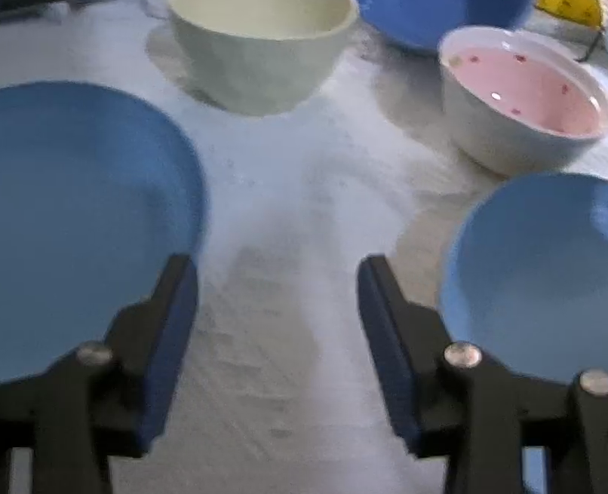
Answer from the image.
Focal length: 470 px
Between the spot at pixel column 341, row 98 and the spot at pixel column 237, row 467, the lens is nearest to the spot at pixel column 237, row 467.
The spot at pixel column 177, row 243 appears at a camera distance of 198 mm.
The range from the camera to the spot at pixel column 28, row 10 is 314 mm.
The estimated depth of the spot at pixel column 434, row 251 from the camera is 226 mm.
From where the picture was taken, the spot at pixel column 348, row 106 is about 294 mm away.
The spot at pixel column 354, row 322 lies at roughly 198 mm from the camera.
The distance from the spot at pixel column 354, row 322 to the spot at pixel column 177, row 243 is 84 mm.
